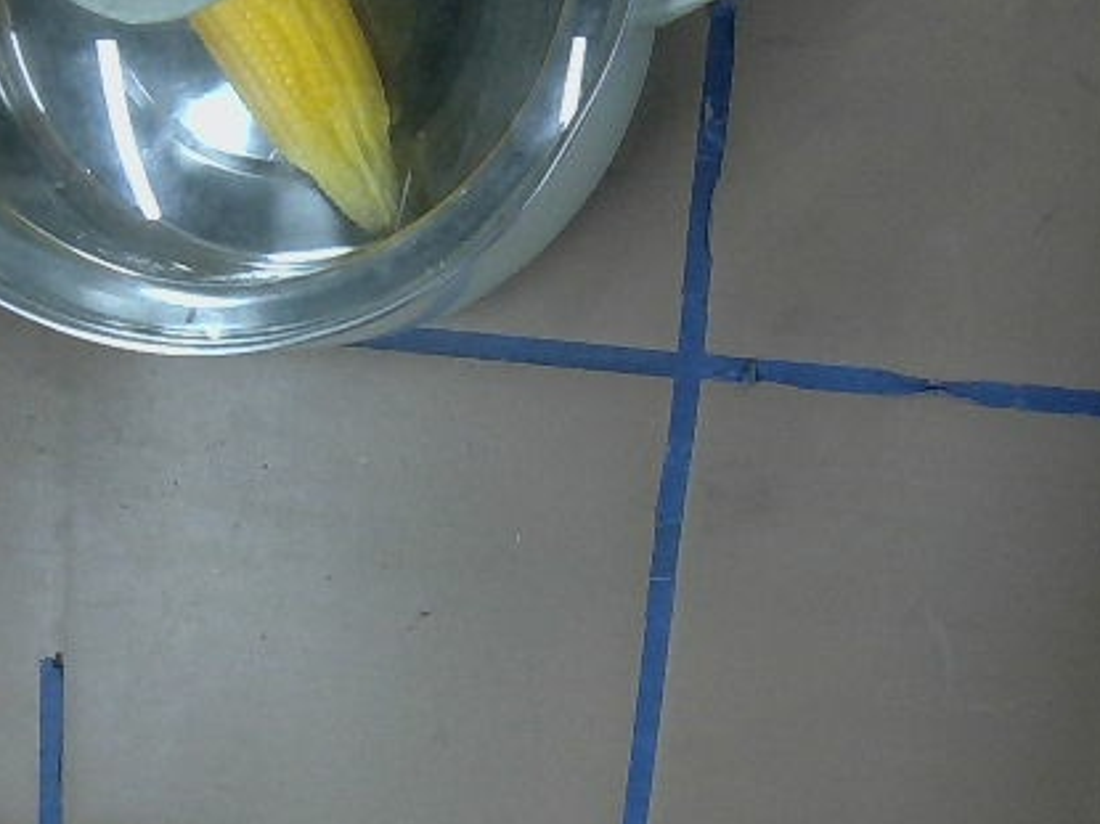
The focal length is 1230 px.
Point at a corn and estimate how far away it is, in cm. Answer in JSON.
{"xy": [287, 41], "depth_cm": 35.7}
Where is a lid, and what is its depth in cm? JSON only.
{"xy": [176, 141], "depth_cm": 41.7}
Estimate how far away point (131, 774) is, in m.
0.516
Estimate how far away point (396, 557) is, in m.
0.490
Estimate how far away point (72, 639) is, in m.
0.507
